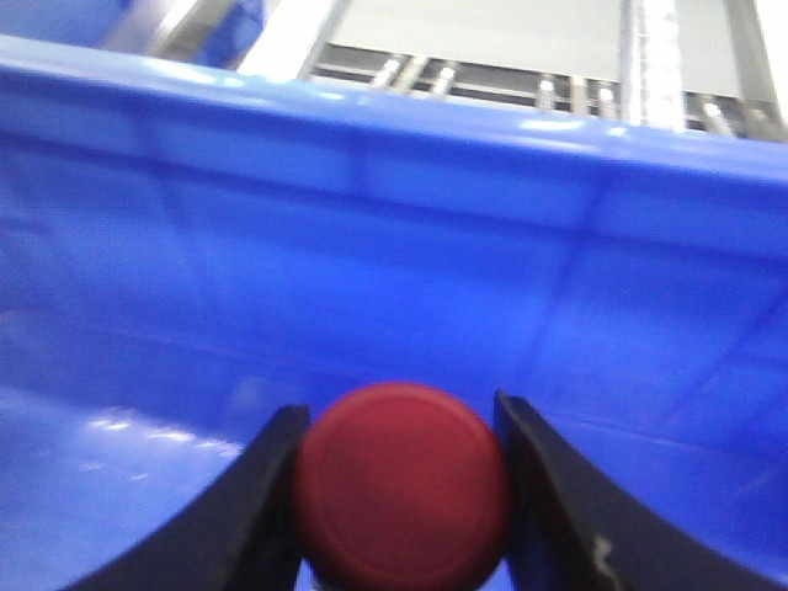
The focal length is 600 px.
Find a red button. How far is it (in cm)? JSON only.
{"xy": [403, 485], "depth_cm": 9.9}
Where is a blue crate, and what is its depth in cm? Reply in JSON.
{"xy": [230, 246], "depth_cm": 23.4}
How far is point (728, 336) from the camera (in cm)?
21.0
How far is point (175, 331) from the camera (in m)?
0.301
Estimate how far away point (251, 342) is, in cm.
29.2
